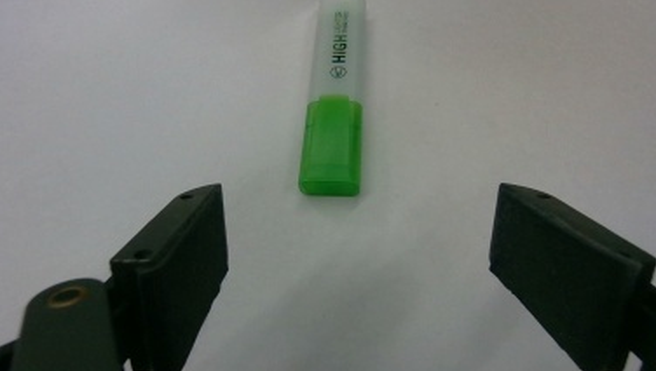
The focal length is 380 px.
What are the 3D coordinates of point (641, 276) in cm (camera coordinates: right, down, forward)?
(5.2, 1.5, 6.3)

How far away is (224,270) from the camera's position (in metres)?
0.10

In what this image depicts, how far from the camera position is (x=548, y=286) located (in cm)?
8.0

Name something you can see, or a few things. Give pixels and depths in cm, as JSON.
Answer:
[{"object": "green highlighter", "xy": [334, 101], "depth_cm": 17.0}]

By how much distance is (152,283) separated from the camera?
0.07 metres

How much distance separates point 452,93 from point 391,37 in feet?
0.17

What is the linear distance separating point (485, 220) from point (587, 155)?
58 millimetres

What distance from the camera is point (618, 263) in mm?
64

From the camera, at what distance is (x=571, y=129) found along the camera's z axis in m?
0.17

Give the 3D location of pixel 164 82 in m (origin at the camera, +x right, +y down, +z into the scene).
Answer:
(-0.087, -0.055, 0.201)

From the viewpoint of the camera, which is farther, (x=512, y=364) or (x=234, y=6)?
(x=234, y=6)

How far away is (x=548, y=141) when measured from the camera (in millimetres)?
168

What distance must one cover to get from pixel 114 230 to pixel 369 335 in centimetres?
11.2

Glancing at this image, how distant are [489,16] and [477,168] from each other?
106 millimetres

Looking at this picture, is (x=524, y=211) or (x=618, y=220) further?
(x=618, y=220)

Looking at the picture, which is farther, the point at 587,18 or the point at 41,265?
the point at 587,18

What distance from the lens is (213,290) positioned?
0.09m

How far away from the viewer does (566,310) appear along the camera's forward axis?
76 millimetres
